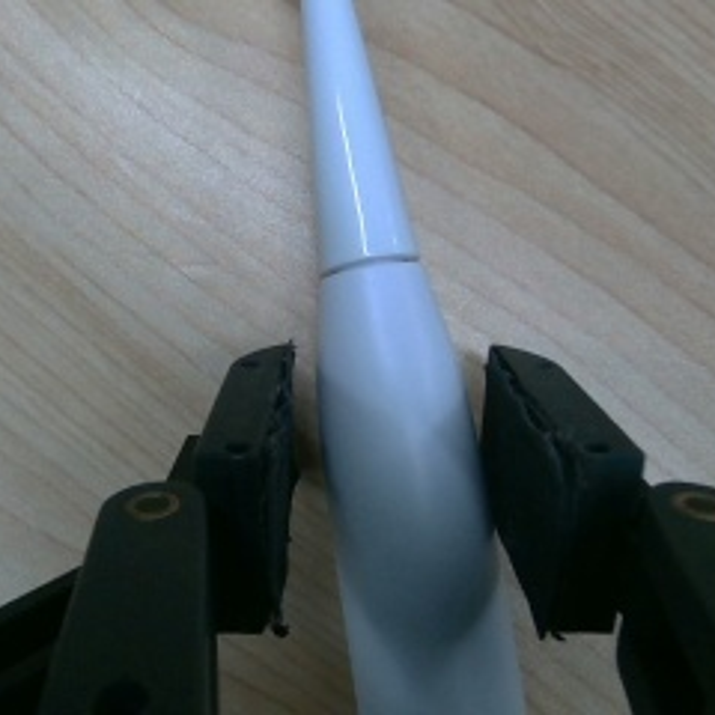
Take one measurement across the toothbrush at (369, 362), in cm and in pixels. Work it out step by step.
Real size ~ 1.7 cm
Edges: (320, 371), (449, 350)
Apparent size = sqrt((449 - 320)**2 + (371 - 350)**2) = 131 px
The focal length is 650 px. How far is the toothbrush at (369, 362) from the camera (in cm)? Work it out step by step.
Depth = focal length * real size / apparent size = 650 * 1.7 / 131 = 8.4 cm
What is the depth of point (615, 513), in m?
0.067
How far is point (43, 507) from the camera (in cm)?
11.0
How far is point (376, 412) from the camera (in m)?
0.080
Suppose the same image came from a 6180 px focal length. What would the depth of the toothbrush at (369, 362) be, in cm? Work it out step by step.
Depth = focal length * real size / apparent size = 6180 * 1.7 / 131 = 80.2 cm
